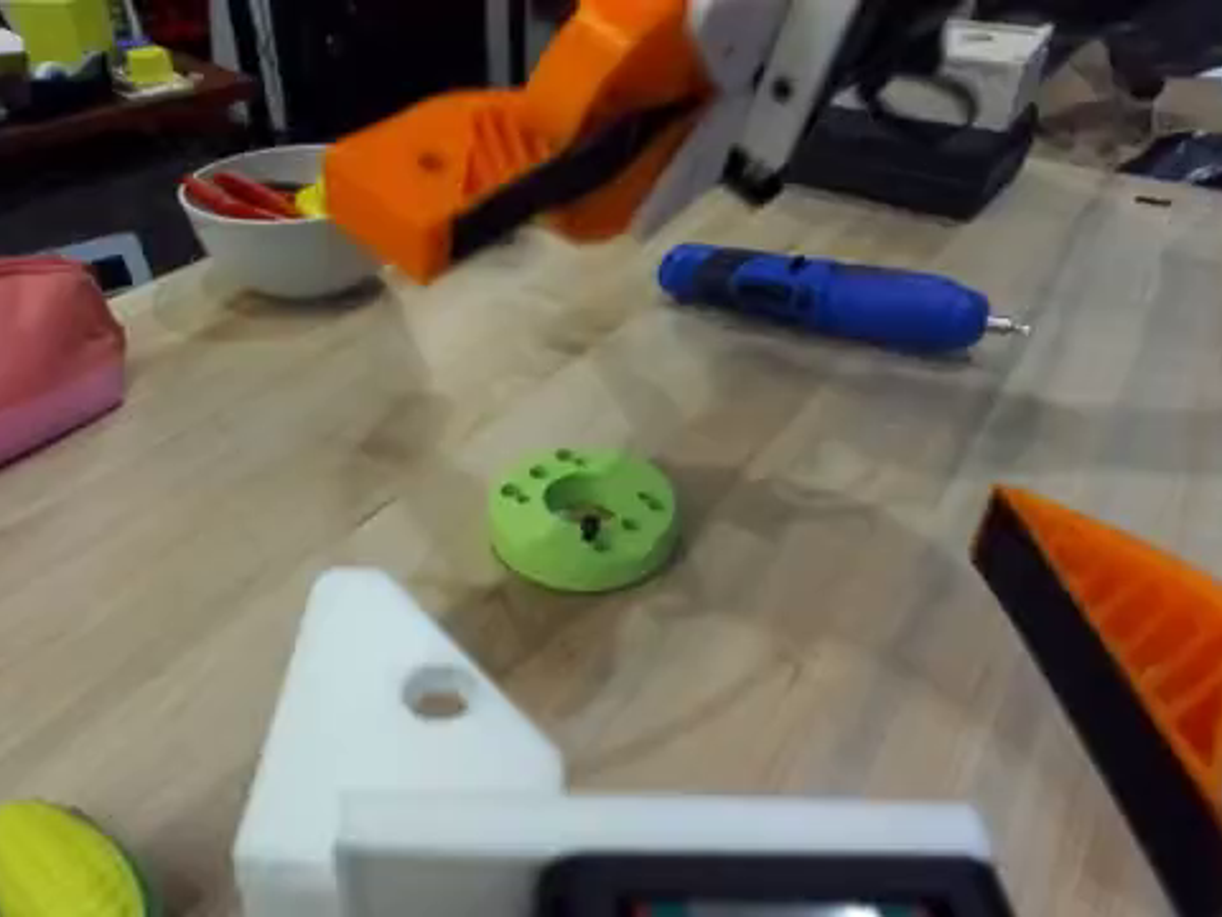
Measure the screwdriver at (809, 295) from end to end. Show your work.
Actual size ≈ 22.8 cm
Opposite edges: (658, 270), (1020, 330)
Apparent size = √((1020 - 658)² + (330 - 270)²) = 367 px
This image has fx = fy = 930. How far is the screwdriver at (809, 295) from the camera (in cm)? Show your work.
Depth = focal length · actual size / apparent size = 930 · 22.8 / 367 = 57.8 cm
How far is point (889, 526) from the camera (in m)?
0.445
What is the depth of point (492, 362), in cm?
57.2
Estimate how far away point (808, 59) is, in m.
0.293
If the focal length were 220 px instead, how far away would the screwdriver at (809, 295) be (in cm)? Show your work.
Depth = focal length · actual size / apparent size = 220 · 22.8 / 367 = 13.7 cm
